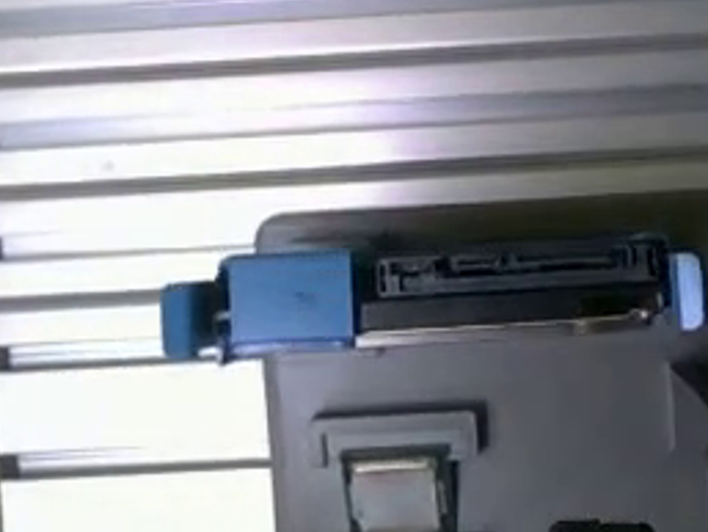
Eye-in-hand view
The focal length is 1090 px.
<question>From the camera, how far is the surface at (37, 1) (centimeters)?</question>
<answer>About 40.5cm.</answer>
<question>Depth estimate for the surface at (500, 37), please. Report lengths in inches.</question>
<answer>The depth is 14.9in.</answer>
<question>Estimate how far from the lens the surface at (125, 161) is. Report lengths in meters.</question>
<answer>0.404m or so.</answer>
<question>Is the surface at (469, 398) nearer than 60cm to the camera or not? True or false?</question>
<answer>True.</answer>
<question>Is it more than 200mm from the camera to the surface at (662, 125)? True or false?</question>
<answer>True.</answer>
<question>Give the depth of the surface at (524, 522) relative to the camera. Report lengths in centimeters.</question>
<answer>The depth is 38.1cm.</answer>
